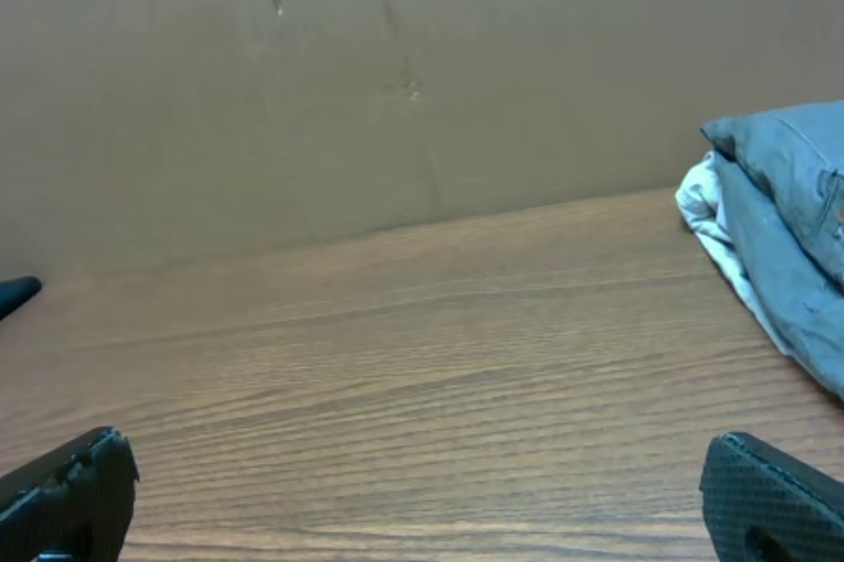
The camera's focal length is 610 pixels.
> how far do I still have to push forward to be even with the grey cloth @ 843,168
262 millimeters or so.
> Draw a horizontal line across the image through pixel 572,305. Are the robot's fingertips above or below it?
In the image, the robot's fingertips are below pixel 572,305.
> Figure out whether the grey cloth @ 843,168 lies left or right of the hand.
My answer: right.
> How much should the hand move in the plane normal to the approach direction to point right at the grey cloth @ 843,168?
It's 242 millimeters right and 35 millimeters down.
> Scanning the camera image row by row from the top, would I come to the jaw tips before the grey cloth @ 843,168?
No.
